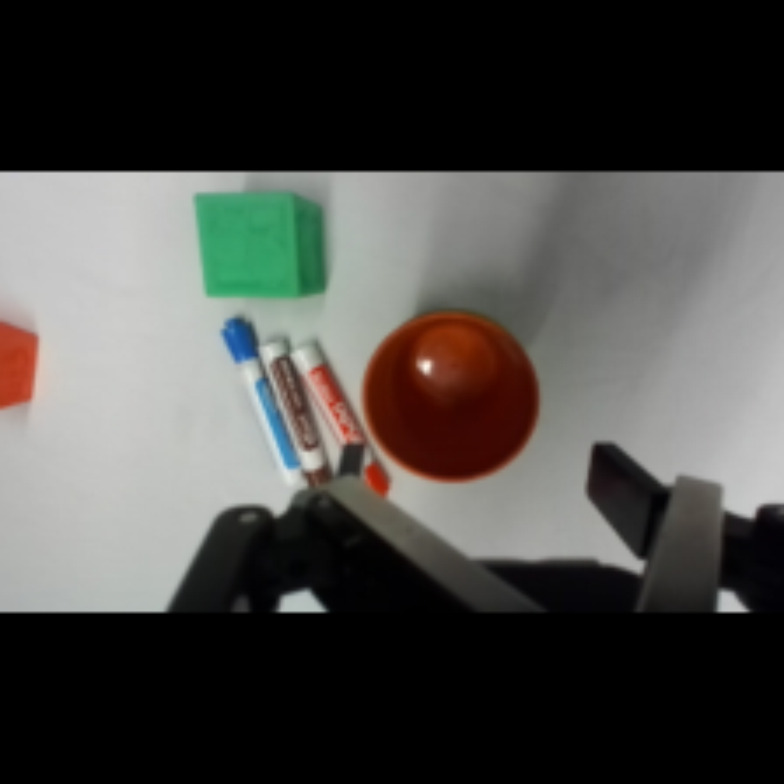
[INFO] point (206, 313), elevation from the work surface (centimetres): 0.0
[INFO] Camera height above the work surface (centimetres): 28.5
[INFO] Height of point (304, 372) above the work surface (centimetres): 1.6
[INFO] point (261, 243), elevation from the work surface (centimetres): 5.2
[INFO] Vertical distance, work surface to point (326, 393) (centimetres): 1.6
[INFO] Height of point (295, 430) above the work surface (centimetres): 1.7
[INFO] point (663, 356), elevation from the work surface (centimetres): 0.0
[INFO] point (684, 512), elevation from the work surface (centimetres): 19.2
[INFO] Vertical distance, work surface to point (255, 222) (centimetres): 5.2
